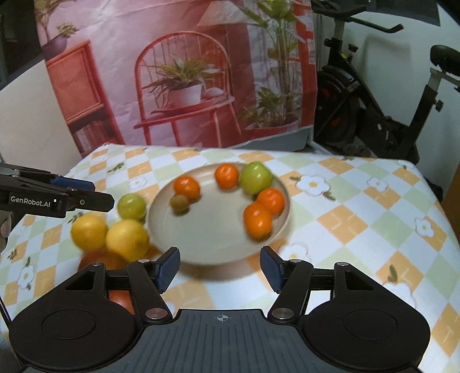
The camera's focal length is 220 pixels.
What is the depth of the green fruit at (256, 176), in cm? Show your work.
Actual span: about 4.7 cm
Opposite edges: (241, 187), (268, 169)
Span in pixels = sqrt((268 - 241)^2 + (187 - 169)^2) = 32 px
Distance from the camera = focal length * actual span / span in pixels = 220 * 4.7 / 32 = 32.3 cm
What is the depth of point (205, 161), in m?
0.43
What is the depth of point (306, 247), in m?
0.24
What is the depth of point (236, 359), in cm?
3.9
